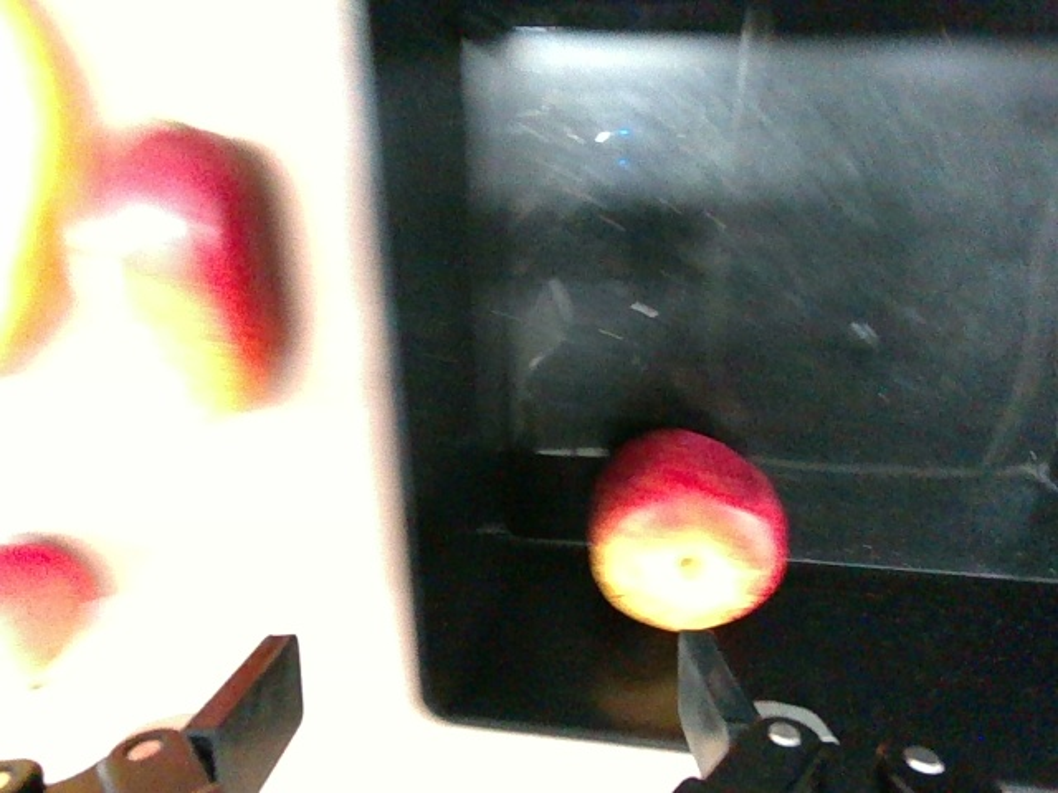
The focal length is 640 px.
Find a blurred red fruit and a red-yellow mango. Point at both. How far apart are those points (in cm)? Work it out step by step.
Blurred red fruit: at (43, 595), depth ≈ 32.8 cm
Red-yellow mango: at (209, 263), depth ≈ 22.2 cm
Gap in the image plane ≈ 20.3 cm
Depth gap = 32.8 - 22.2 = 10.6 cm
Distance = √(gap in the image plane² + depth gap²) = √(20.3² + 10.6²) = 22.9 cm
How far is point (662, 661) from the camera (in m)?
0.245
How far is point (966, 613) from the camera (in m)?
0.262
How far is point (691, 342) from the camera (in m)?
0.256
